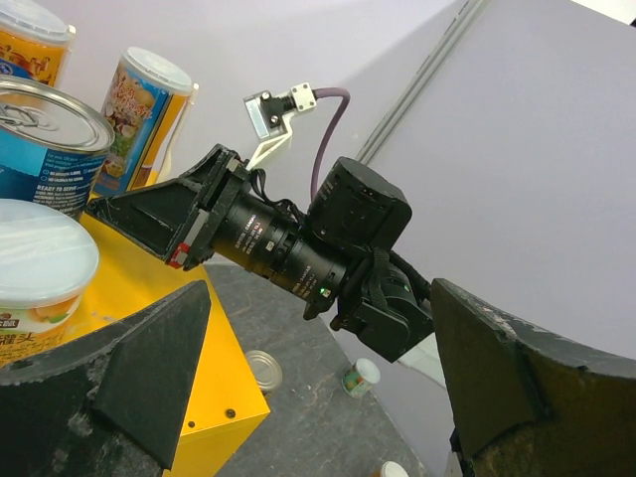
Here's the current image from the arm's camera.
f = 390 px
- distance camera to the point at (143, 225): 30 cm
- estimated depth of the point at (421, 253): 96 cm
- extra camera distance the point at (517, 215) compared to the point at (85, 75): 26 cm
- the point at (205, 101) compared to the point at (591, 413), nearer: the point at (591, 413)
